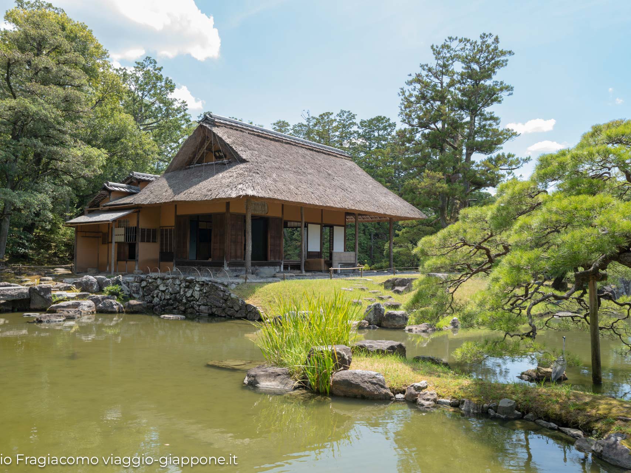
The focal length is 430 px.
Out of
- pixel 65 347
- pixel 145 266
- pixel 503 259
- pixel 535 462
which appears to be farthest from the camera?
pixel 145 266

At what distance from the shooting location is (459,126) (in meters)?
22.0

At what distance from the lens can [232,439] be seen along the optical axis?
4167 mm

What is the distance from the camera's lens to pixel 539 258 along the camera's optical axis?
179 inches

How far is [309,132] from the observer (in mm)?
32344

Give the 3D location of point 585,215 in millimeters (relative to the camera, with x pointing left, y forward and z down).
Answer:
(-2631, 4282, -210)

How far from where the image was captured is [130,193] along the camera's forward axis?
17.6m

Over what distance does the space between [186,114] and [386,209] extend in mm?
18379

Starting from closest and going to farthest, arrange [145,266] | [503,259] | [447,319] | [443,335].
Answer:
1. [503,259]
2. [447,319]
3. [443,335]
4. [145,266]

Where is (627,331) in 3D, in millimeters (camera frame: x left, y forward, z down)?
(-4653, 6562, 1412)

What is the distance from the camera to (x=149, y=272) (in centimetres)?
1525

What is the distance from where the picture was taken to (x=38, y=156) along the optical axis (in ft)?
54.0

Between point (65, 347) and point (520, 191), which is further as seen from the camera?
point (65, 347)

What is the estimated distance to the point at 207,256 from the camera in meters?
16.4

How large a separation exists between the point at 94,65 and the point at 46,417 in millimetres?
20179

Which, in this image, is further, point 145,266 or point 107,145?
point 107,145

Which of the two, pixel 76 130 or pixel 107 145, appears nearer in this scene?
pixel 76 130

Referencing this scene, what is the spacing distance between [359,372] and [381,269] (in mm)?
15243

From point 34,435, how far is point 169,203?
35.6 feet

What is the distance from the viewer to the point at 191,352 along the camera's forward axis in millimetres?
7989

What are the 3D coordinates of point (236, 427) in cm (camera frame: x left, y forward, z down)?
(83, 446, 200)

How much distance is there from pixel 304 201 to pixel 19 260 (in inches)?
584

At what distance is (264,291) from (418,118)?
14.8 m
